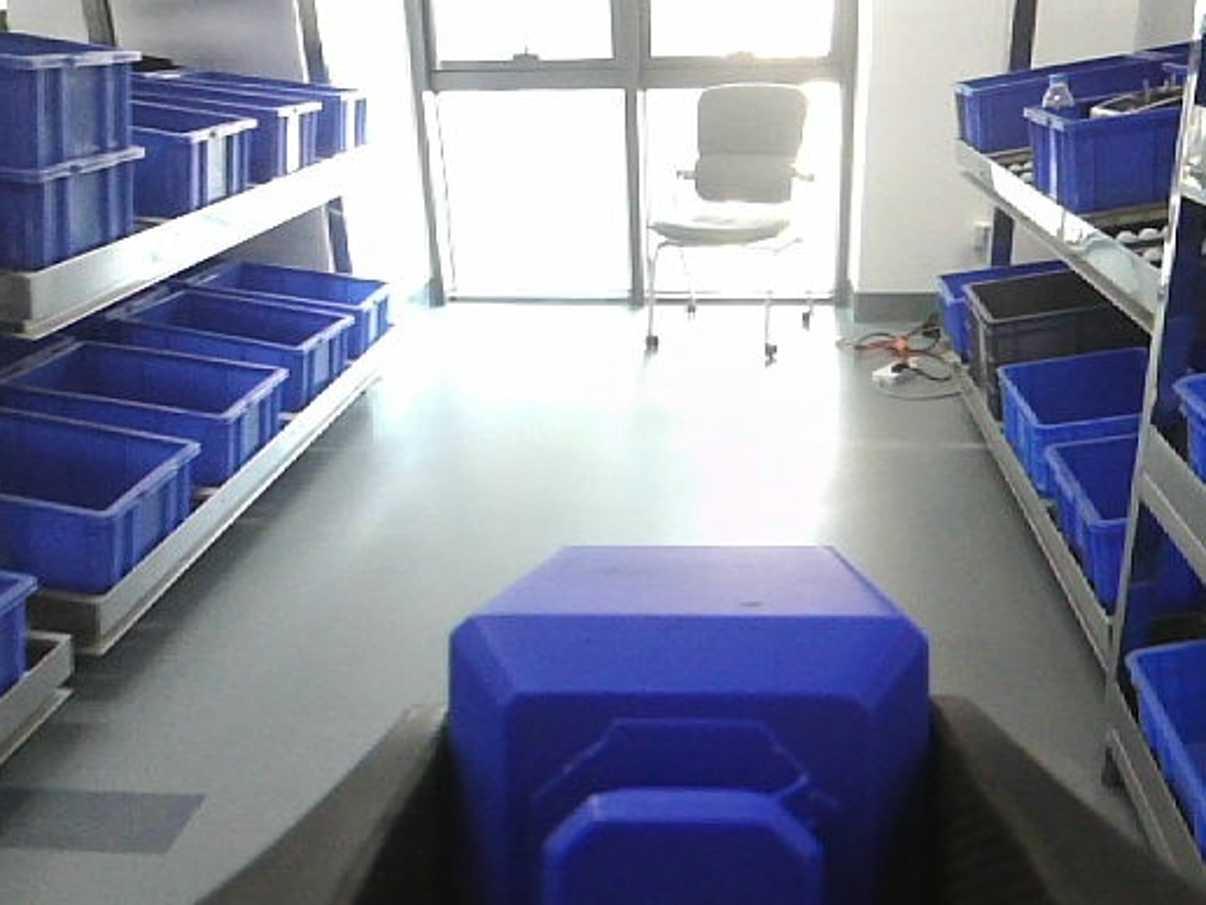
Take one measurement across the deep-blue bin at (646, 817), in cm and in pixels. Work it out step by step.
Physical size ~ 4.1 cm
Opposite edges: (460, 817), (913, 817)
Size in pixels = 913 - 460 = 453 px
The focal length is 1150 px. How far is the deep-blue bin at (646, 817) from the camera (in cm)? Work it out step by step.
Depth = focal length * physical size / size in pixels = 1150 * 4.1 / 453 = 10.4 cm
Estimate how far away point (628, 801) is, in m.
0.093
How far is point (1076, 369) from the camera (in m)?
2.540
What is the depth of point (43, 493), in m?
2.266
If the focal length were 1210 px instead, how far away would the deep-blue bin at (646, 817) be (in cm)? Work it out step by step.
Depth = focal length * physical size / size in pixels = 1210 * 4.1 / 453 = 11.0 cm
